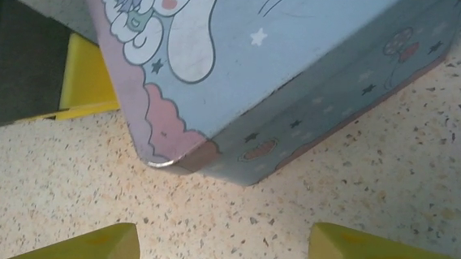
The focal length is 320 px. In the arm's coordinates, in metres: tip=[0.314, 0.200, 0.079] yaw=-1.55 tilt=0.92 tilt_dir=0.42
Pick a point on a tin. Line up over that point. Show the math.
Tin: pixel (282, 44)
Where the gripper would land: (290, 240)
Gap right in the image ~ 0.024 m (measured parallel to the ground, though from here the point appears left of the landing spot)
Gap up in the image ~ 0.056 m
Image right, in the arm's axes = (cos(yaw), sin(yaw)) = (cos(-1.55), sin(-1.55)) = (0.021, -1.000)
Image up, in the arm's axes = (-sin(yaw), cos(yaw)) = (1.000, 0.021)
Move = gap right * image right + gap up * image up = 0.024 * (0.021, -1.000) + 0.056 * (1.000, 0.021) = (0.057, -0.023) m
New position = tip + move = (0.314, 0.200) + (0.057, -0.023) = (0.371, 0.177) m
Length of the move = sqrt(0.057**2 + (-0.023)**2) = 0.061 m
Already lined up (within 0.02 m)? 0.061 >= 0.02, so no
